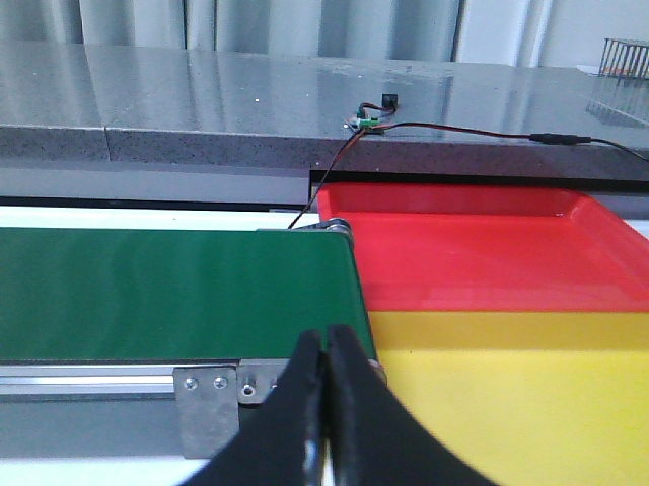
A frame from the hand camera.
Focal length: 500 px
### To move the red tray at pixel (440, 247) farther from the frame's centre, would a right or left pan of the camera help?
left

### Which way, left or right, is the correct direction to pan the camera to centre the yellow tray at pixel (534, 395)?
right

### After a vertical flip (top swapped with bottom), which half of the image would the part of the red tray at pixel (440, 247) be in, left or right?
right

